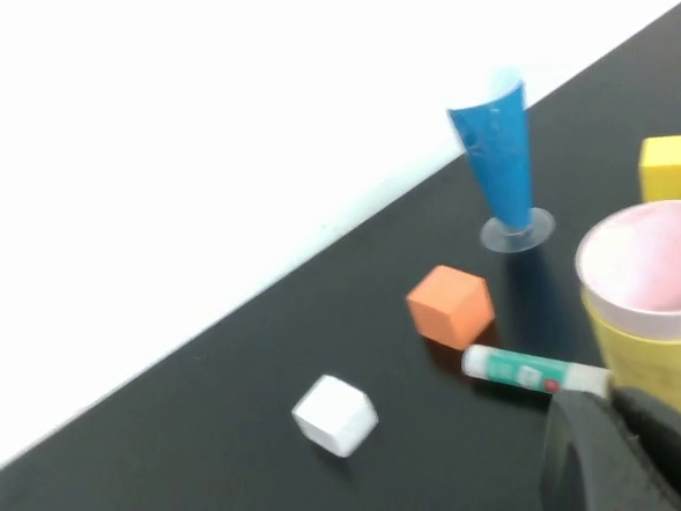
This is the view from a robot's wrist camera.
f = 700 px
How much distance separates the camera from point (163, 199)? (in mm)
546 millimeters
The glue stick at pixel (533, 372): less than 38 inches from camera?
yes
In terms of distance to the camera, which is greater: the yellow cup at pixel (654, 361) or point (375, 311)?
point (375, 311)
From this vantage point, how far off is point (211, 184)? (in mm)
563 millimeters
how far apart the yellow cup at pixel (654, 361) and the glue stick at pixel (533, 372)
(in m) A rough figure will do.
0.09 meters
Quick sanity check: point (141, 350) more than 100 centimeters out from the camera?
no
